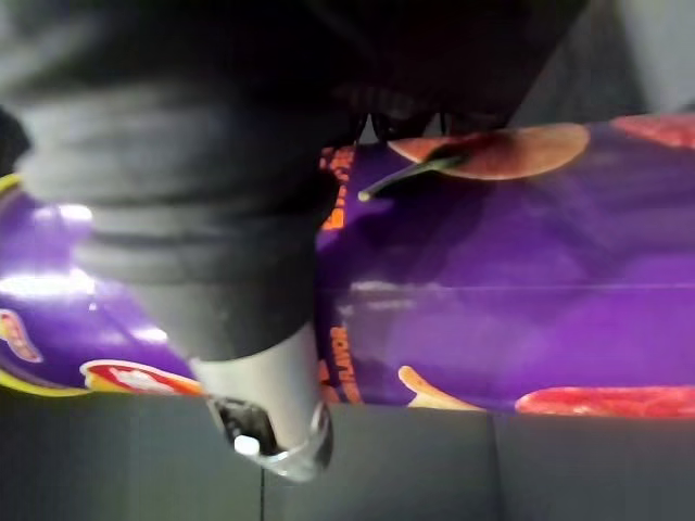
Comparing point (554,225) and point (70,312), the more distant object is point (70,312).
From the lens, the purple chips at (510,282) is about sixty-nine millimetres away.
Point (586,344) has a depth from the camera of sixty-eight millimetres.
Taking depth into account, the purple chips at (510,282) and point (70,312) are one hundred thirteen millimetres apart.
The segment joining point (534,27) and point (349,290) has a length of seventy millimetres.
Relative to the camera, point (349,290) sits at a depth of seventy-six millimetres.
